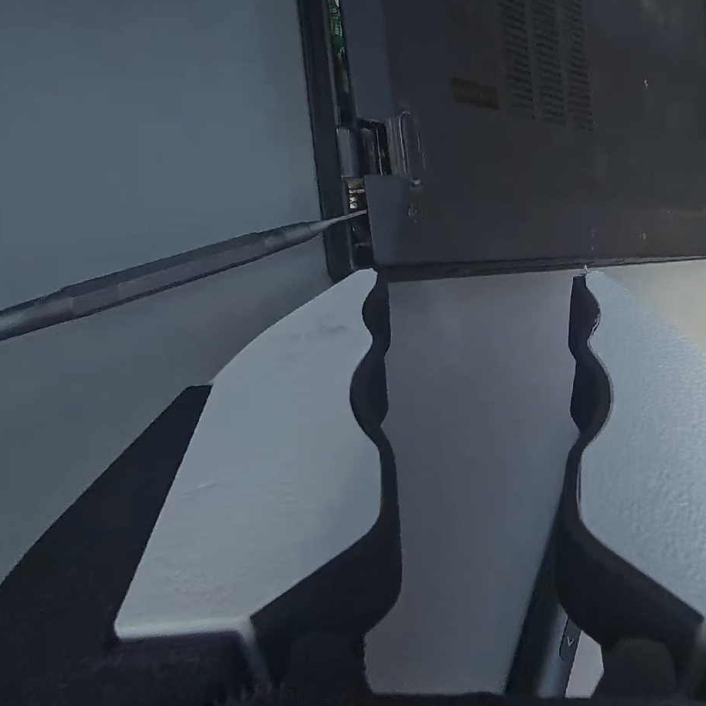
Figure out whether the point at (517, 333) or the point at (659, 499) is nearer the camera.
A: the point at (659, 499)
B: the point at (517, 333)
A

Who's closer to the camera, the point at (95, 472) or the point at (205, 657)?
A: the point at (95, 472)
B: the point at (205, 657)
B

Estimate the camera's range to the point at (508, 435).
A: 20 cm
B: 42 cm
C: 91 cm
A

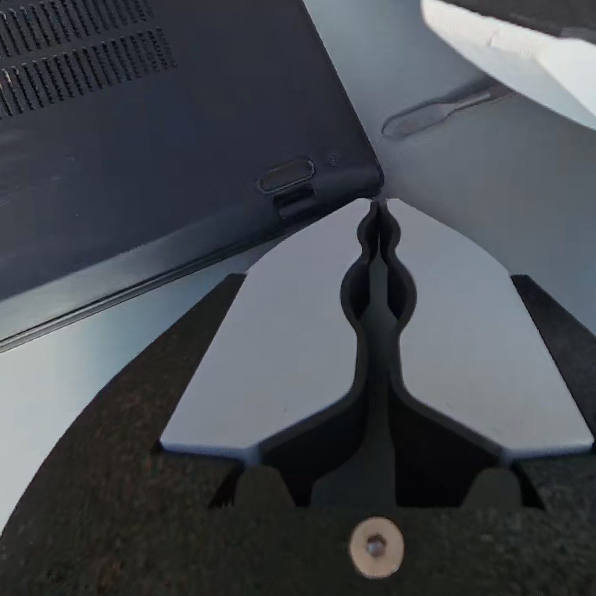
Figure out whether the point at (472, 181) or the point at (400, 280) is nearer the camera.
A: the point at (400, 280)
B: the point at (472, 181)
A

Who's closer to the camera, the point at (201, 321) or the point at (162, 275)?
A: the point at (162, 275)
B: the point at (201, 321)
B

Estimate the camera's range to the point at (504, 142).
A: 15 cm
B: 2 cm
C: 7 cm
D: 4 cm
A

